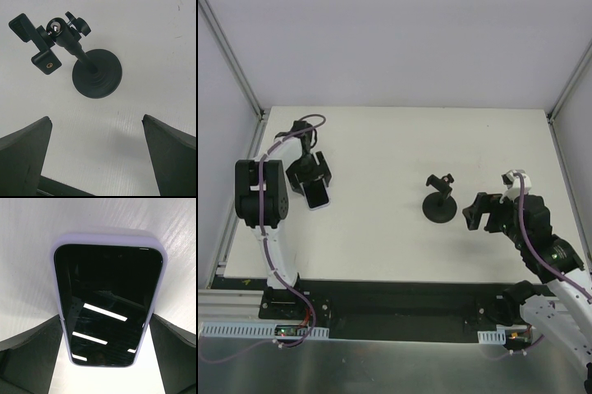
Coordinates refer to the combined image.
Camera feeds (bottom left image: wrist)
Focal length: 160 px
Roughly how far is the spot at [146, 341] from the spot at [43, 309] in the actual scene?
11.2 centimeters
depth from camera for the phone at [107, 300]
12.3 centimeters
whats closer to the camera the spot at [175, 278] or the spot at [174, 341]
the spot at [174, 341]
